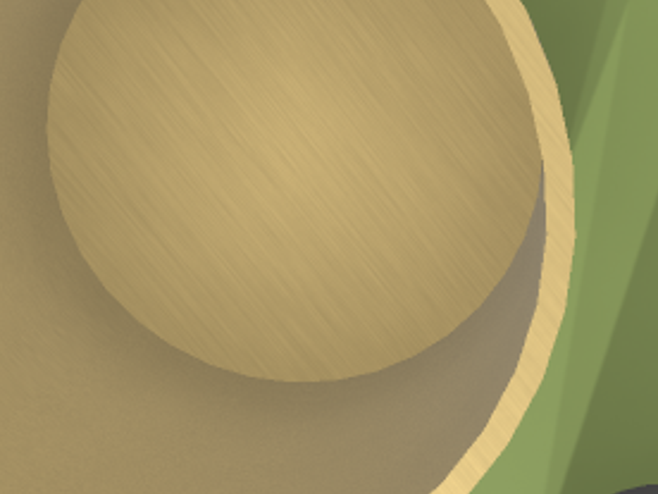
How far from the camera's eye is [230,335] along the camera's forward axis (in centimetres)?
26.5

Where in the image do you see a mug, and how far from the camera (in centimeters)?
(120, 180), 26.4 centimeters

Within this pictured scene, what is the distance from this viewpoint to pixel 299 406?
247 millimetres

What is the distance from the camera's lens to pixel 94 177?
265 mm

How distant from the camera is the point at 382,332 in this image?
26.2cm

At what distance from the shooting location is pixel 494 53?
0.252m

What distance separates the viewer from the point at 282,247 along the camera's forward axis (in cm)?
26.2

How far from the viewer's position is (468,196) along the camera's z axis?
0.840 ft

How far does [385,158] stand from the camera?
10.12 inches
